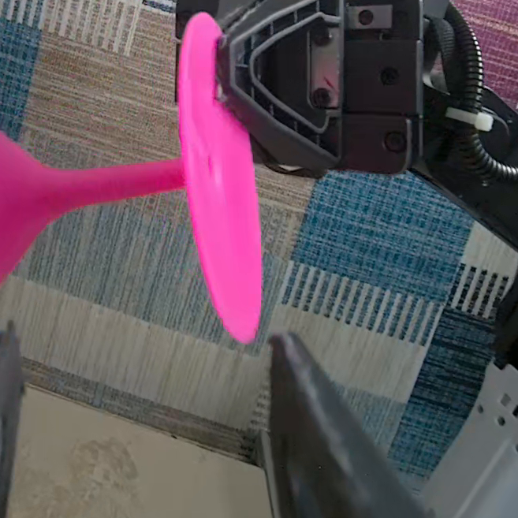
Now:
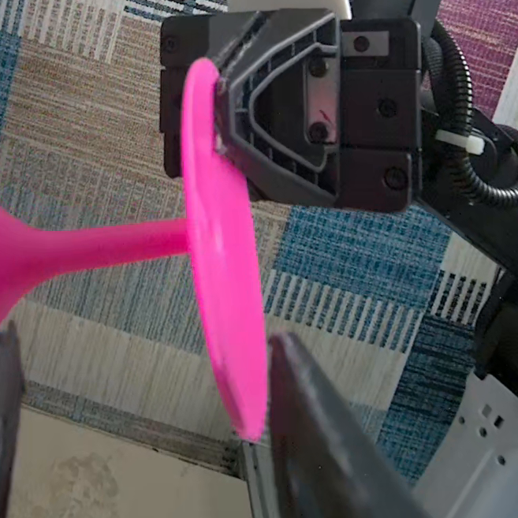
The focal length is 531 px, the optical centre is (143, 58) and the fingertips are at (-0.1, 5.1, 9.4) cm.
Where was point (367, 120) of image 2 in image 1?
[369, 87]
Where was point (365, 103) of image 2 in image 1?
[368, 72]
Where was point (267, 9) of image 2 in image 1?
out of view
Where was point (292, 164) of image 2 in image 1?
[294, 123]
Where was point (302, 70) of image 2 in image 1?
[305, 38]
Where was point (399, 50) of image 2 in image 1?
[402, 23]
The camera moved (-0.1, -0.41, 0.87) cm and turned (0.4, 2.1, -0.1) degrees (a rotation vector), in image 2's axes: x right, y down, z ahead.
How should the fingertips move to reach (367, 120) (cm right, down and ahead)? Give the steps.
Same point in image 1: (369, 87)
Lens distortion: small, but non-square pixels can throw off triangulation
Estimated depth ≈ 20.1 cm
Right of the camera = (x - centre x) · depth / focal length = (367 - 143) · 20.1 / 531 = 8.5 cm
Down from the camera = (y - centre y) · depth / focal length = (120 - 58) · 20.1 / 531 = 2.3 cm
Offset = (right, down, depth) - fingertips = (8.5, 2.3, 20.1) - (-0.1, 5.1, 9.4) = (8.6, -2.8, 10.7) cm
Between the fingers? no
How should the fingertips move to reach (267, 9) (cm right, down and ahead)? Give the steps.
Same point in image 1: out of view, so can't triangulate
Estimated depth ≈ 22.4 cm
Right of the camera ≈ 5.3 cm
Down from the camera ≈ -1.9 cm
Offset = (right, down, depth) - fingertips = (5.3, -1.9, 22.4) - (-0.1, 5.1, 9.4) = (5.4, -7.0, 13.0) cm
Between the fingers? no
